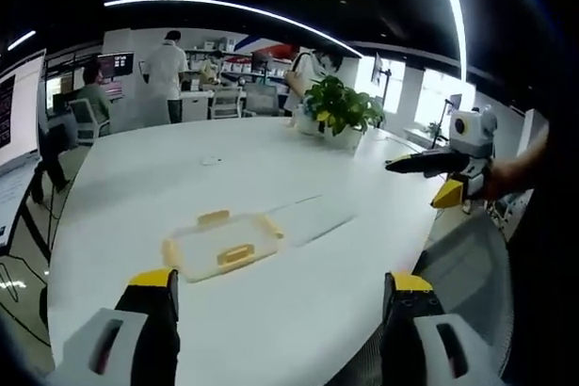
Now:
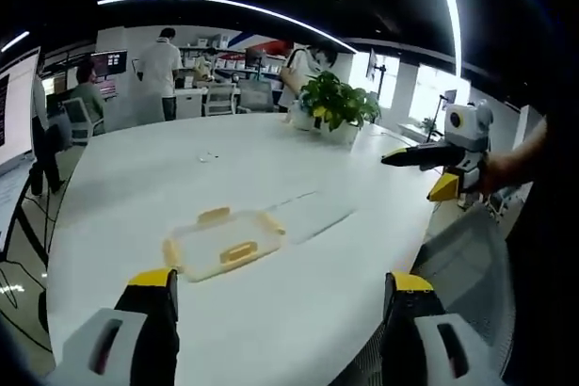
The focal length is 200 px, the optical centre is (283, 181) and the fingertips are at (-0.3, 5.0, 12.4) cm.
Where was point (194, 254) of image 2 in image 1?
[193, 255]
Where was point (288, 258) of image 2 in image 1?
[287, 261]
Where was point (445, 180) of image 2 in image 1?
[449, 186]
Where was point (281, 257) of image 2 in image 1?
[280, 260]
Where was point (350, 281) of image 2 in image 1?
[349, 285]
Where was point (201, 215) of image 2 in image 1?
[201, 217]
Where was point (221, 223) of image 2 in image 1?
[221, 225]
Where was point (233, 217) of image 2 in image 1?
[233, 219]
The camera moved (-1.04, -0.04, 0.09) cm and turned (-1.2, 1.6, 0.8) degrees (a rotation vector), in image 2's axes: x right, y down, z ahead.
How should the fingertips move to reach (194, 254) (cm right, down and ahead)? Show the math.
Match in image 1: (193, 255)
Lens distortion: too large to triangulate
Estimated depth ≈ 27.7 cm
Right of the camera ≈ -13.9 cm
Down from the camera ≈ 11.5 cm
From the fingertips = (right, down, depth) - fingertips = (-13.9, 11.5, 27.7) - (-0.3, 5.0, 12.4) = (-13.6, 6.5, 15.3) cm
Would closing now pinch that exact spot? no
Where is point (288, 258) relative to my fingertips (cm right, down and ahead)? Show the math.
Match in image 1: (287, 261)
Lens distortion: small
Corrected for the turn = (287, 261) rotated by (1.2, -1.6, -0.8) degrees = (282, 256)
Shift in x = 282 - 288 = -6 px, too small to triangulate
Estimated depth ≈ 30.5 cm
Right of the camera ≈ 0.9 cm
Down from the camera ≈ 12.4 cm
From the fingertips = (right, down, depth) - fingertips = (0.9, 12.4, 30.5) - (-0.3, 5.0, 12.4) = (1.2, 7.4, 18.1) cm
Would closing now pinch that exact spot? no
